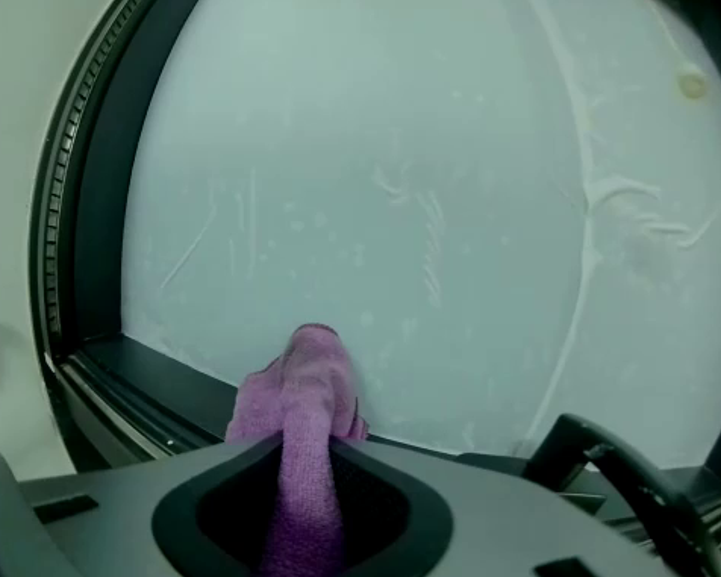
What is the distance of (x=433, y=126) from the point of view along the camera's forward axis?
0.13 m

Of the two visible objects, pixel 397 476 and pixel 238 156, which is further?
pixel 238 156

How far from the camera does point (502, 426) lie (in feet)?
0.43

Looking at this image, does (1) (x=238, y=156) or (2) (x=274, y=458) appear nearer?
(2) (x=274, y=458)

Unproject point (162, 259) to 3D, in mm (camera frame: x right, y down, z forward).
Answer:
(-176, -33, 162)

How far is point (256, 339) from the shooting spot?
0.15 m

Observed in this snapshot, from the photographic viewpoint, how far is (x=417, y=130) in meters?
0.13

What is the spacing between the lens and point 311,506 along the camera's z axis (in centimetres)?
6.6

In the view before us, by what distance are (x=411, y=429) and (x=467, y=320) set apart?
80 mm

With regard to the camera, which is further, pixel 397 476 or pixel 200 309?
pixel 200 309

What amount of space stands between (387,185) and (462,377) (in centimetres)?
12.5

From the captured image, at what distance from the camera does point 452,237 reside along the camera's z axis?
0.13 meters

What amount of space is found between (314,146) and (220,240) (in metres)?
0.10

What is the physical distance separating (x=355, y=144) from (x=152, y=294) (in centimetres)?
21.9

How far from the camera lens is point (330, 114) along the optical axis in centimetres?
13.7

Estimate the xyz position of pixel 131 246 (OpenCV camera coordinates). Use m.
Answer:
(-0.236, -0.055, 0.170)

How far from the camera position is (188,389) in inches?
5.34
